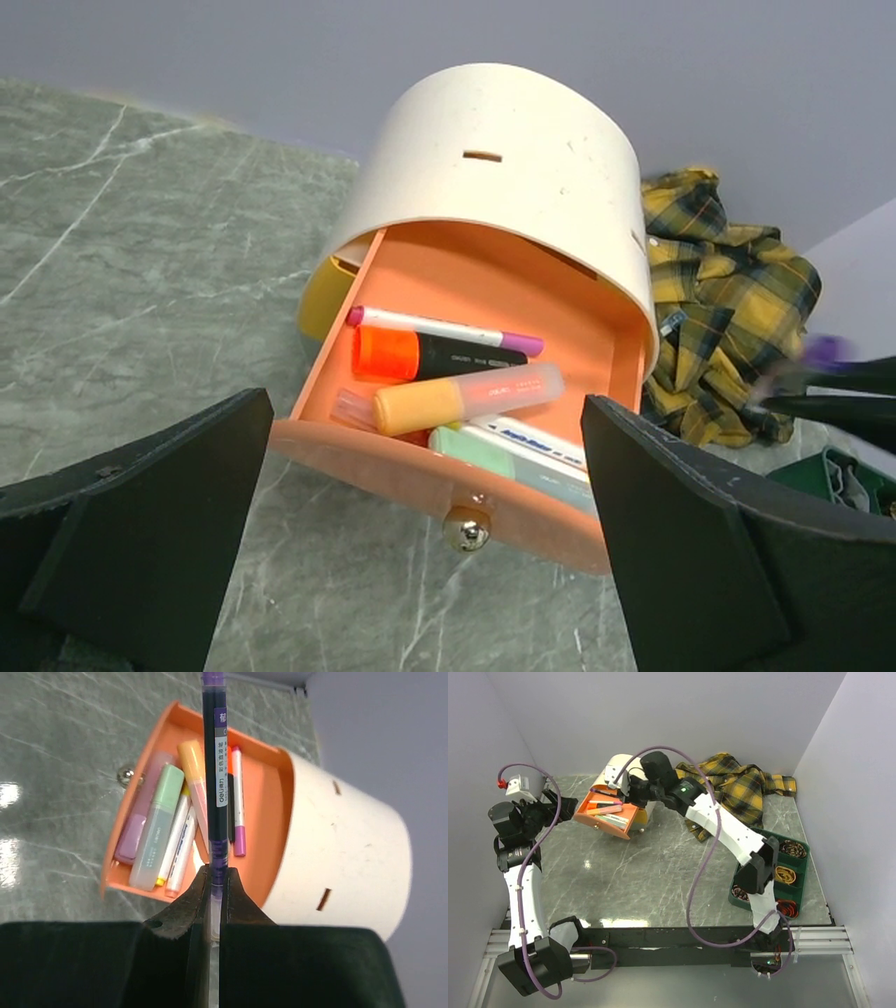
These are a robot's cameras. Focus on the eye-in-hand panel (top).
Please compare point [474, 325] and the pale green marker at pixel [504, 460] and say which is nearer to the camera.

pale green marker at pixel [504, 460]

Need depth of the pink pen at pixel [448, 329] from the camera. Report lengths in m. A rough figure will do. Just the number.

0.31

Depth order question: does the orange highlighter at pixel [384, 352] come after point [308, 228] going away from the camera? Reply YES or NO.

NO.

Point [308, 228] from the pale green marker at pixel [504, 460], distance? Report lengths in m. A rough figure will do. Just the number.

0.35

the depth at the yellow-orange highlighter at pixel [463, 401]? Report lengths in m. A rough figure will do. Just the number.

0.28

